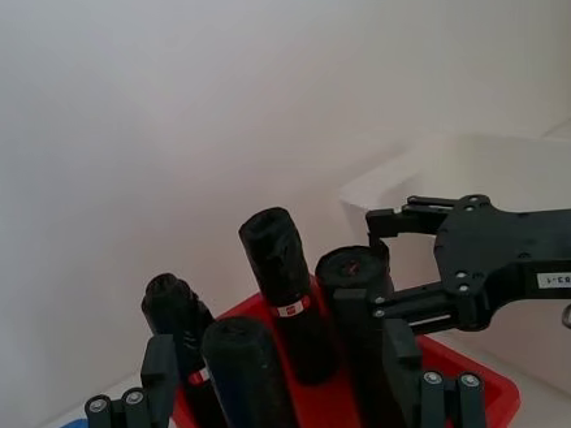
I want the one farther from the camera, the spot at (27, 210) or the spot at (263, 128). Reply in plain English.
The spot at (263, 128) is more distant.

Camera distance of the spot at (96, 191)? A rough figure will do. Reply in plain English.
It's roughly 475 millimetres from the lens.

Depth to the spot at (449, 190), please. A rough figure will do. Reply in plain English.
Its depth is about 615 millimetres.

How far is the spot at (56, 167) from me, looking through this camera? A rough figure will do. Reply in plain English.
About 450 millimetres from the camera.

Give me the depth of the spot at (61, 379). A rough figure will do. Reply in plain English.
I'd estimate 497 millimetres.

